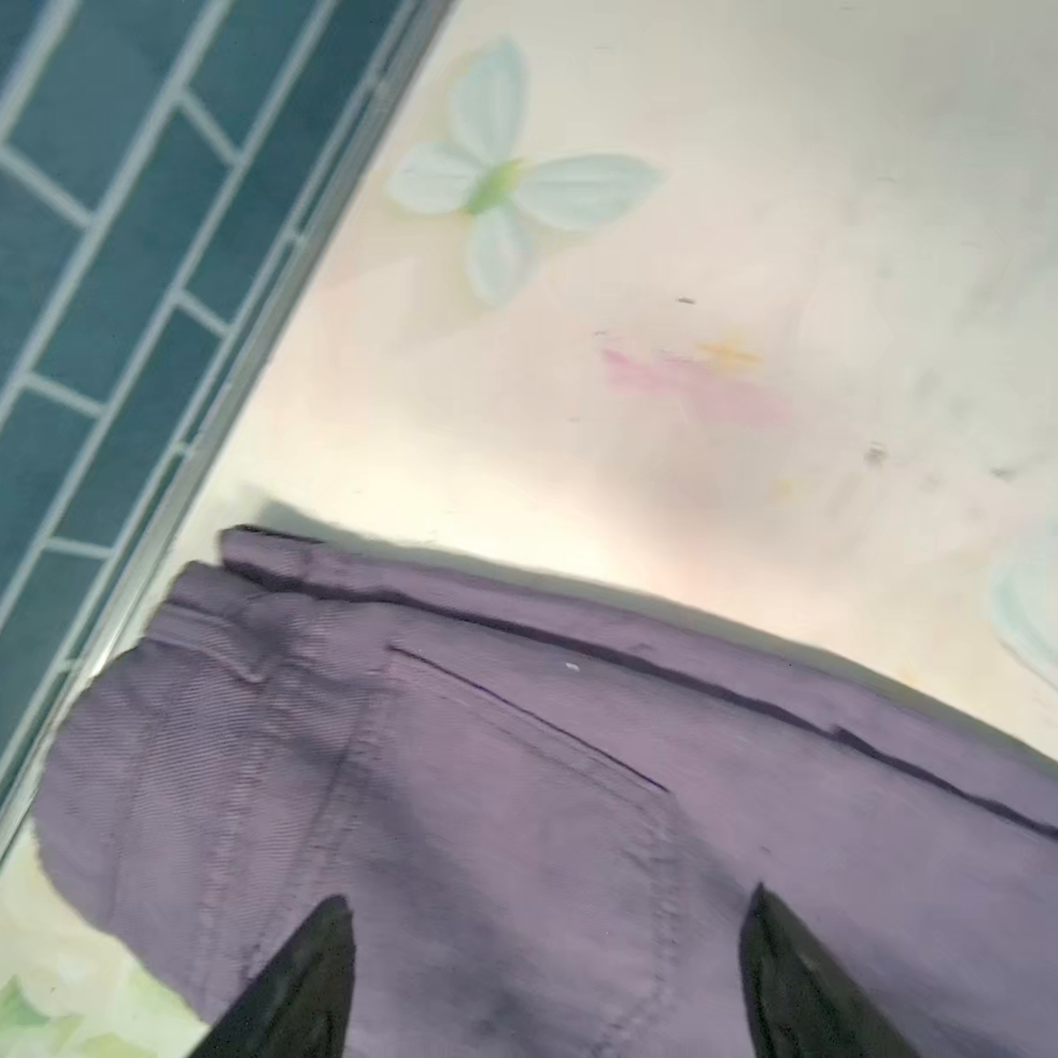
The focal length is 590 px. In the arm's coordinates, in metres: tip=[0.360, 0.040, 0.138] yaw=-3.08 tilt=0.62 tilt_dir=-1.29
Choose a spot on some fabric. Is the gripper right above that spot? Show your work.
Fabric: at (545, 773)
Going straight down, the gripper lands at: (593, 764)
Offset right in the picture: about -0.018 m
Offset up in the picture: about -0.004 m
Picture right, in the arm's axes = (cos(yaw), sin(yaw)) = (cos(-3.08), sin(-3.08)) = (-0.998, -0.062)
Picture up, in the arm's axes = (-sin(yaw), cos(yaw)) = (0.062, -0.998)
Move = offset right * picture right + offset up * picture up = -0.018 * (-0.998, -0.062) + (-0.004) * (0.062, -0.998) = (0.018, 0.005) m
Goal = tip + move = (0.360, 0.040) + (0.018, 0.005) = (0.378, 0.045) m
Length of the move = sqrt(0.018^2 + 0.005^2) = 0.019 m
Lined up (within 0.02 m)? 0.019 < 0.02, so yes
